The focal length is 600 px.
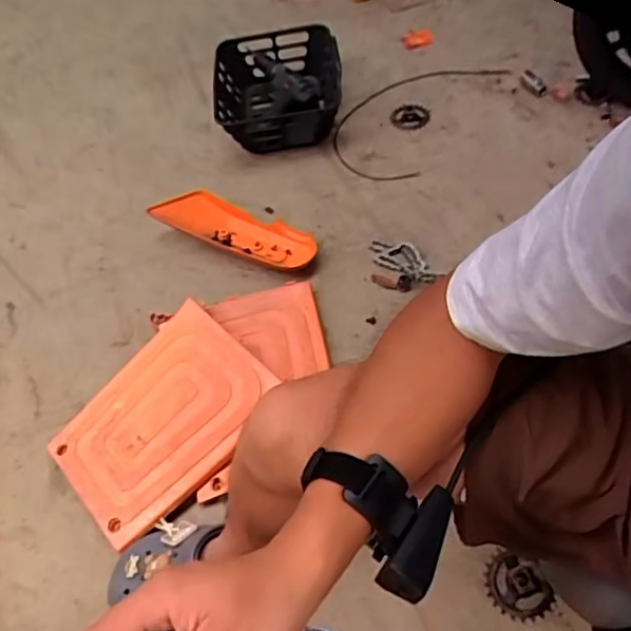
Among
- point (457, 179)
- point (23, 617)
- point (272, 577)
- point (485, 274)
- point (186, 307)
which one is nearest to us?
point (272, 577)

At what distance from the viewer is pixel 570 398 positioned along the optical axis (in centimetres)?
45.0

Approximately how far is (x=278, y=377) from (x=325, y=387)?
18.86 inches

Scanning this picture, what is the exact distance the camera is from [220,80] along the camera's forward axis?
4.539ft

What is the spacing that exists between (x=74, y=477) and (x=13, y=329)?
0.35m

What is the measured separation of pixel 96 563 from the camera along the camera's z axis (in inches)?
32.68

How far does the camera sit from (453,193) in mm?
1205

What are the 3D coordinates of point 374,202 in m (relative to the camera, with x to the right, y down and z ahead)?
(0.119, -0.231, 1.213)

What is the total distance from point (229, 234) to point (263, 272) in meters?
0.12

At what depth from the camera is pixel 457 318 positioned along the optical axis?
40.7 centimetres

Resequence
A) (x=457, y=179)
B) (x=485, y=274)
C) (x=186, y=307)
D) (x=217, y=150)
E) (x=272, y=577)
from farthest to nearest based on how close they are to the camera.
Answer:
1. (x=217, y=150)
2. (x=457, y=179)
3. (x=186, y=307)
4. (x=485, y=274)
5. (x=272, y=577)

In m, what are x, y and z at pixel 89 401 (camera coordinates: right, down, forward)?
(-0.372, 0.141, 0.979)

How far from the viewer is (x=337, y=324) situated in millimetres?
1035

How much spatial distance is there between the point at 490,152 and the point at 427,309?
93.6cm

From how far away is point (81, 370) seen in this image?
3.416 ft

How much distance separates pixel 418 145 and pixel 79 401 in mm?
851

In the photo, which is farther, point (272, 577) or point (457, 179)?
point (457, 179)

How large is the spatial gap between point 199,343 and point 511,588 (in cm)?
57.3

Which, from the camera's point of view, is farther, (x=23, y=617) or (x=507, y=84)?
(x=507, y=84)

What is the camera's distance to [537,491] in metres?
0.46

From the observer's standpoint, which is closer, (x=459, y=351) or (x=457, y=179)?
(x=459, y=351)

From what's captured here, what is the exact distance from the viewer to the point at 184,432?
887mm

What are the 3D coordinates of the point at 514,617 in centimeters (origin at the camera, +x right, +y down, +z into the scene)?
(25.0, 38.0, 74.8)
